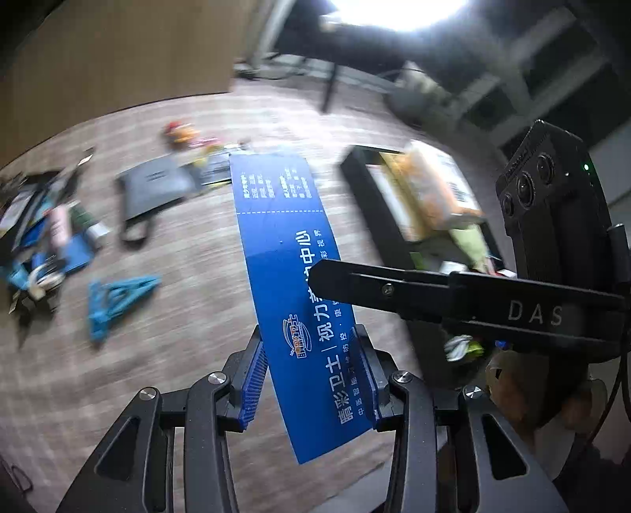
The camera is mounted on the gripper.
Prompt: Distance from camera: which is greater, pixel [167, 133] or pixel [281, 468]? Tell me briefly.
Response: Of the two, pixel [167, 133] and pixel [281, 468], the farther is pixel [167, 133].

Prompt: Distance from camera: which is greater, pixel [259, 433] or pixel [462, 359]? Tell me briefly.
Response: Of the two, pixel [259, 433] and pixel [462, 359], the farther is pixel [462, 359].

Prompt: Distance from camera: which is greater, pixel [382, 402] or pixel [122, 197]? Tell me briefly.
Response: Of the two, pixel [382, 402] and pixel [122, 197], the farther is pixel [122, 197].

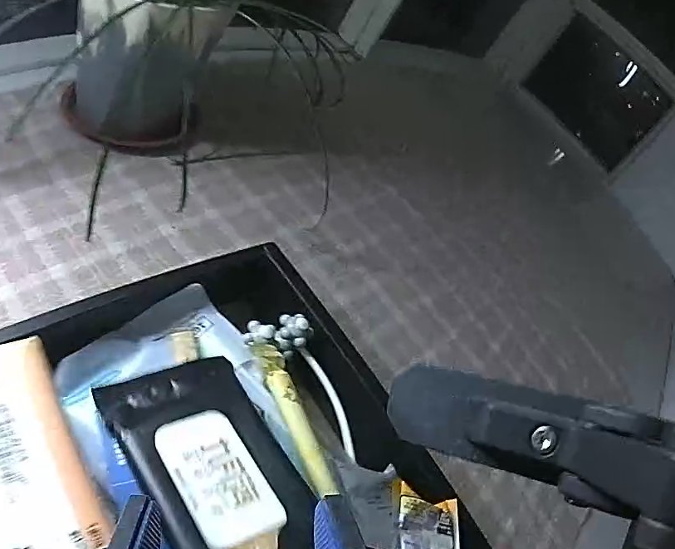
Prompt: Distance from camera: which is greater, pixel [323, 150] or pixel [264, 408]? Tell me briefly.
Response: Of the two, pixel [323, 150] and pixel [264, 408], the farther is pixel [323, 150].

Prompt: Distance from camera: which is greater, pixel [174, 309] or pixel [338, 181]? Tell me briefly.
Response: Of the two, pixel [174, 309] and pixel [338, 181], the farther is pixel [338, 181].

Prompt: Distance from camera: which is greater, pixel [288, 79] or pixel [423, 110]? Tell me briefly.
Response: Of the two, pixel [288, 79] and pixel [423, 110], the farther is pixel [423, 110].

